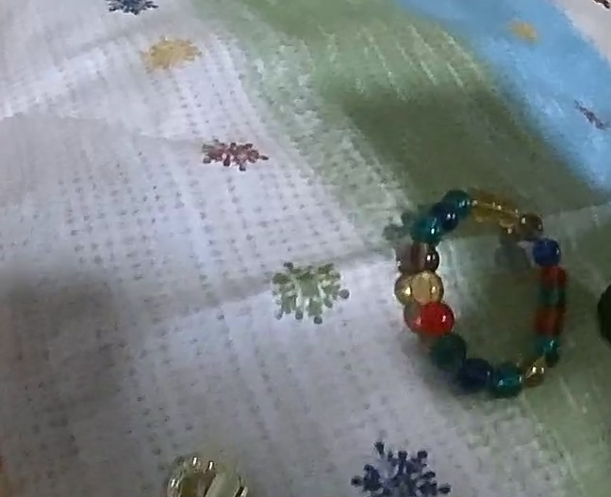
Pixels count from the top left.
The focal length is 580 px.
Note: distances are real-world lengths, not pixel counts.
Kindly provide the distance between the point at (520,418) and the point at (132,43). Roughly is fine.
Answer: Roughly 8 inches in a straight line.
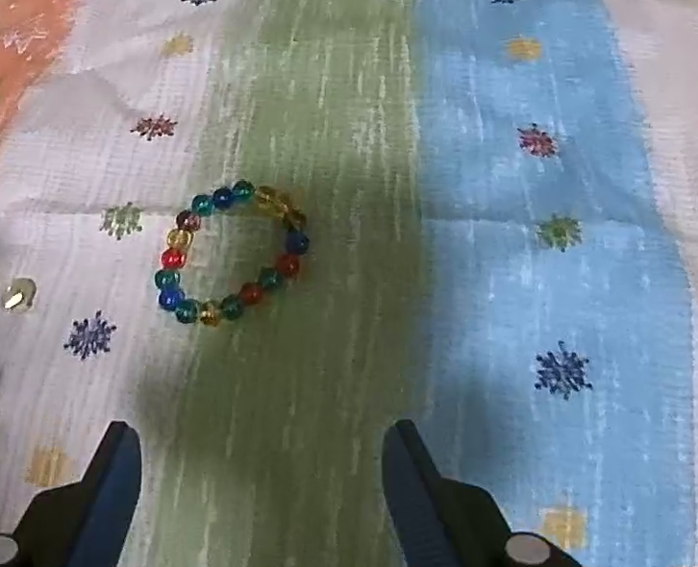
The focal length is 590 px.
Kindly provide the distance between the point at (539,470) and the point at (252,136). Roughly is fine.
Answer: Roughly 8 inches in a straight line.
